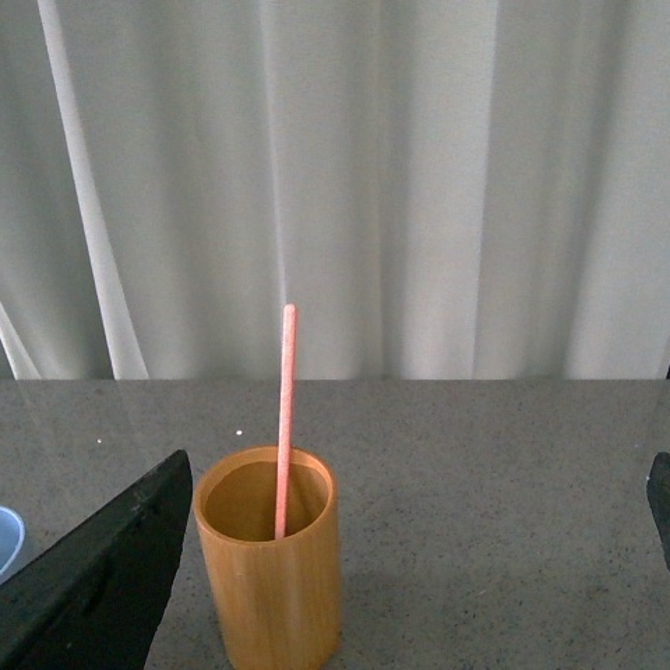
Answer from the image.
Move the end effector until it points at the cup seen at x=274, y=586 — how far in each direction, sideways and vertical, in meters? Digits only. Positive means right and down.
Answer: [-0.057, 0.195]
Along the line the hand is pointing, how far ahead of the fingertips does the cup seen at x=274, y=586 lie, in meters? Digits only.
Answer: 0.117
